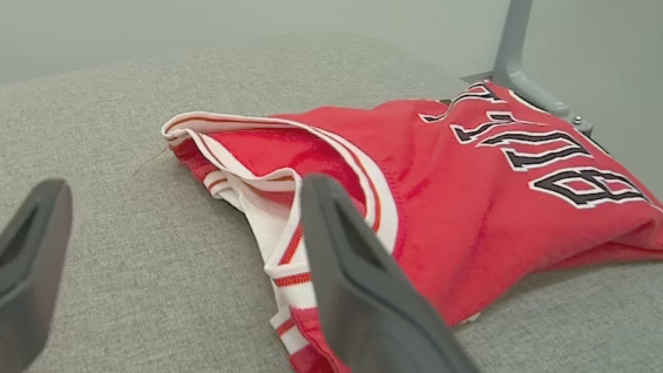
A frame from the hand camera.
The distance from the camera to the spot at pixel (120, 107) comes out to 37.5 centimeters.
In this photo, of the spot at pixel (445, 36) and the spot at pixel (161, 353), the one closer to the camera is the spot at pixel (161, 353).
From the lens, the spot at pixel (248, 70) is about 44.6 centimeters away.
Of the spot at pixel (376, 321) and the spot at pixel (220, 296), the camera is closer to the spot at pixel (376, 321).
